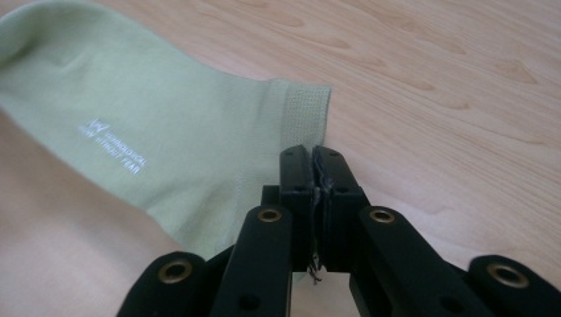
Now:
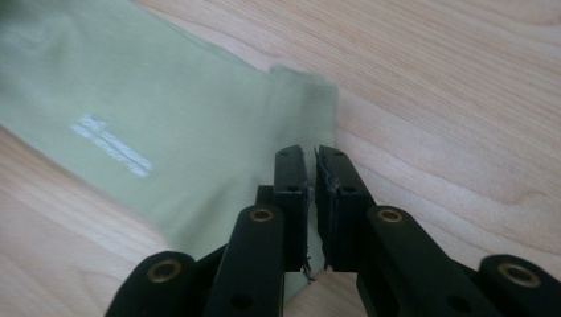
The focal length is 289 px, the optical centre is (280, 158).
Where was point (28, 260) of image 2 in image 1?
[141, 230]
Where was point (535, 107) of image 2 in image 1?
[450, 157]
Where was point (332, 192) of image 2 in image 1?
[326, 192]
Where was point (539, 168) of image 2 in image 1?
[451, 193]
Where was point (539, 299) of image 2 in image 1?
on the gripper
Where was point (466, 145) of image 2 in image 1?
[408, 177]
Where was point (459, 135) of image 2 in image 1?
[404, 171]
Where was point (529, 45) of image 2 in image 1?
[448, 120]
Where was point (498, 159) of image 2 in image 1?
[427, 186]
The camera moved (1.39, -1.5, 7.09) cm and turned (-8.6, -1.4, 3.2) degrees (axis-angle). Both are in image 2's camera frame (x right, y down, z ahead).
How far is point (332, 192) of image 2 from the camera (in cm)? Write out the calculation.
Same point in image 1: (326, 192)
Lens distortion: small
With the camera's turn undone = (326, 192) rotated by (8.6, 1.4, -3.2) degrees = (334, 146)
Parallax in y = 146 - 192 = -46 px
Pixels from centre = 146 - 158 = -12 px
Depth = (focal length * move down - pixels from centre * move ahead) / parallax = (289 * (-1.5) - (-12) * 7.09) / (-46) = (-433.5 - (-85.08)) / (-46) = -348.42 / (-46) = 7.6 cm
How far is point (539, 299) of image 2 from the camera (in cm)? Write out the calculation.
Same point in image 1: it moves with the camera, so can't triangulate
Depth by eye ~ 4.9 cm
